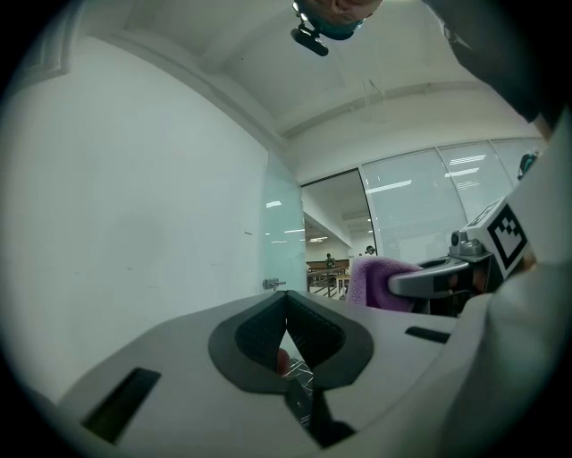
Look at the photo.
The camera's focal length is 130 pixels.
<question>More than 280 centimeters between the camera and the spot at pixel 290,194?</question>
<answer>no</answer>
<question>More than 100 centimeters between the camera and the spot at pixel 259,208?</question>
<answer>yes</answer>
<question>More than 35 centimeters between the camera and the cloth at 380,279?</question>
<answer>no</answer>
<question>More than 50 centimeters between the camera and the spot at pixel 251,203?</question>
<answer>yes</answer>
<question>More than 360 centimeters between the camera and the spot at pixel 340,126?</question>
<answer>no</answer>
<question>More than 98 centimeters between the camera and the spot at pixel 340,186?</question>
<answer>yes</answer>
